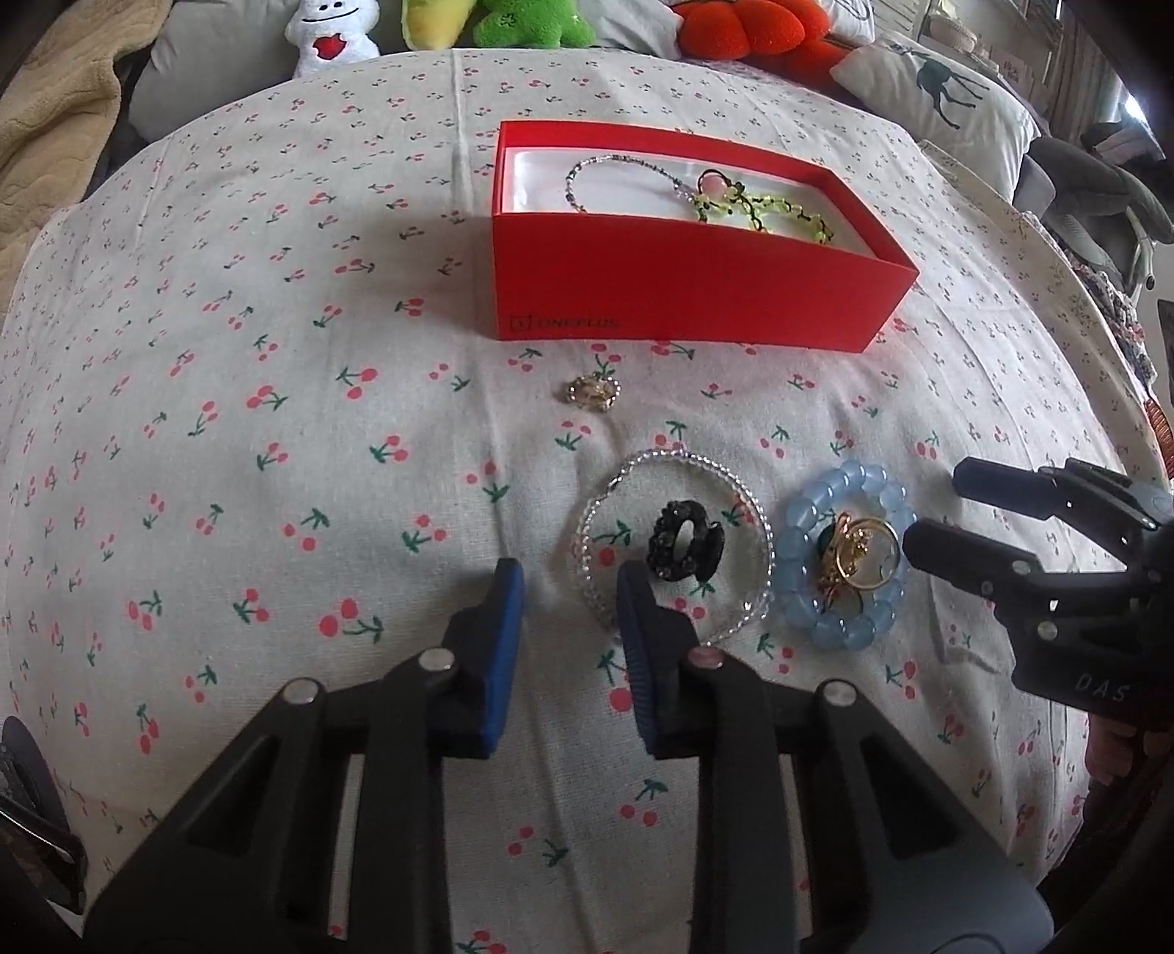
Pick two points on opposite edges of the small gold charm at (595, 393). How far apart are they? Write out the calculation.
Real size ≈ 1.8 cm
Opposite edges: (566, 391), (618, 395)
Apparent size = √((618 - 566)² + (395 - 391)²) = 52 px
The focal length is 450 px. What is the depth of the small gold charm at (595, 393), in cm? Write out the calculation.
Distance from the camera = focal length · real size / apparent size = 450 · 1.8 / 52 = 15.6 cm
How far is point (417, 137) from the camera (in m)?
0.253
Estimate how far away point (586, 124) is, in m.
0.165
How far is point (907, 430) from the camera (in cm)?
15.7
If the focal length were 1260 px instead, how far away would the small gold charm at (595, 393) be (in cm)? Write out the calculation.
Distance from the camera = focal length · real size / apparent size = 1260 · 1.8 / 52 = 43.6 cm
